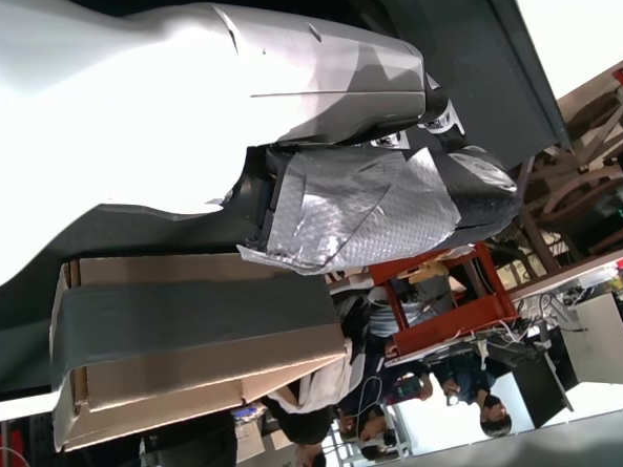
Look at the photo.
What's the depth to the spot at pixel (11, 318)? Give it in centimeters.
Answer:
29.8cm
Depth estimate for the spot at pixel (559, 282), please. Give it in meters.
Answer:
1.442m
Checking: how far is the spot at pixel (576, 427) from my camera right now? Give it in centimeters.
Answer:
357.9cm
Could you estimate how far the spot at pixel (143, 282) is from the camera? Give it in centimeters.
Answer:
25.3cm
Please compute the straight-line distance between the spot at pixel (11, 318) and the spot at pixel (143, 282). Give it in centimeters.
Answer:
12.5cm
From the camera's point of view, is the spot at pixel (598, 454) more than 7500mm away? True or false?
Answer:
false
